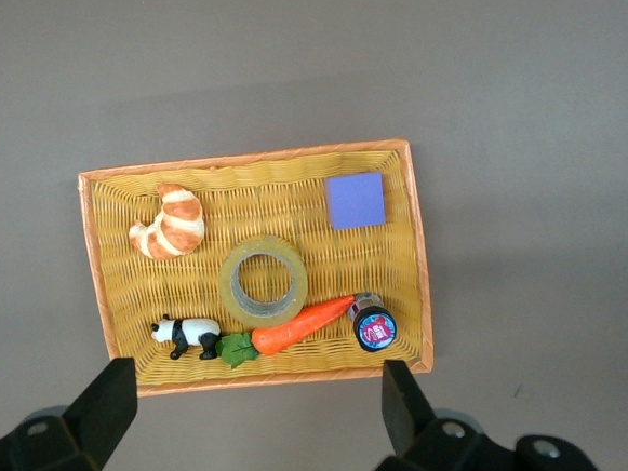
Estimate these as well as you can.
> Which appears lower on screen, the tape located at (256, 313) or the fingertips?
the fingertips
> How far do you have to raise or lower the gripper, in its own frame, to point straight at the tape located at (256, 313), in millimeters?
down: 79 millimeters
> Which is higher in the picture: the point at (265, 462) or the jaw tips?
the jaw tips
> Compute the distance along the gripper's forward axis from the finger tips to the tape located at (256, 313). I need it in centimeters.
around 35.4 centimeters
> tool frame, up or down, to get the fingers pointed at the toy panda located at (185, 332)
down
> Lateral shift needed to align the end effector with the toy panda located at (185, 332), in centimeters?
left: 12.0 centimeters
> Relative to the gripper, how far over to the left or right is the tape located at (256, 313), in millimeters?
left: 26 millimeters
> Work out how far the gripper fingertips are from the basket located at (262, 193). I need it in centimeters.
around 40.3 centimeters
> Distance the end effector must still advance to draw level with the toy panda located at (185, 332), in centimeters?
around 36.7 centimeters
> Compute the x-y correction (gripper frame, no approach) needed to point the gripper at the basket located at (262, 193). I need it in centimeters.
left: 2.1 centimeters, up: 7.0 centimeters
